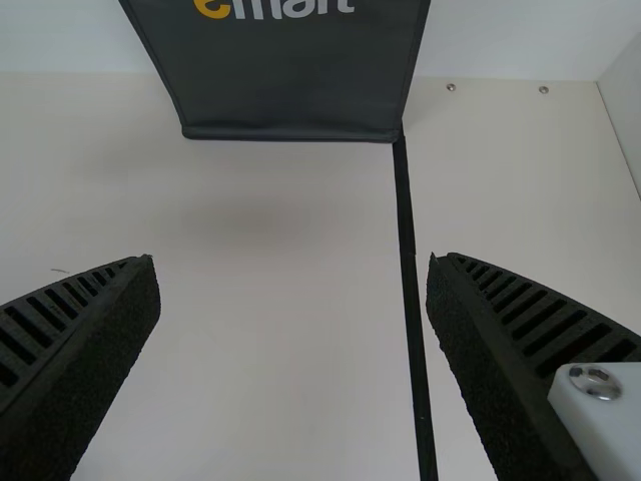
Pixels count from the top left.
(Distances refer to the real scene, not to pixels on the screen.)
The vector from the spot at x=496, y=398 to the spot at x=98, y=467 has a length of 0.43 meters.
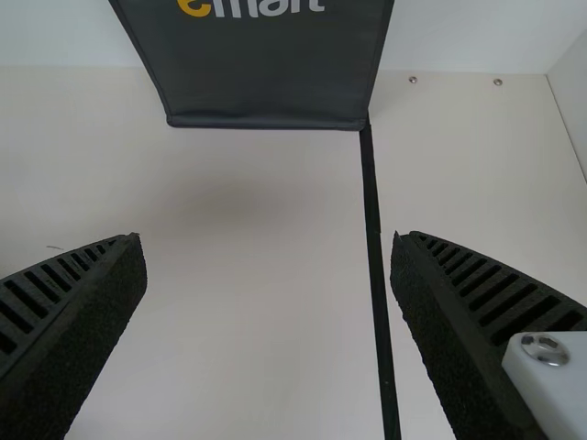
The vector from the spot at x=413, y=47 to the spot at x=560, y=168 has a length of 0.28 meters.
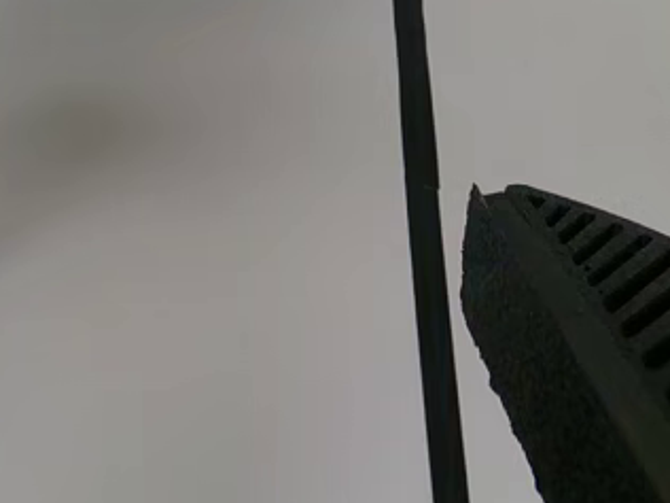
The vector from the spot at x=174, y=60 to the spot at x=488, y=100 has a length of 0.19 meters.
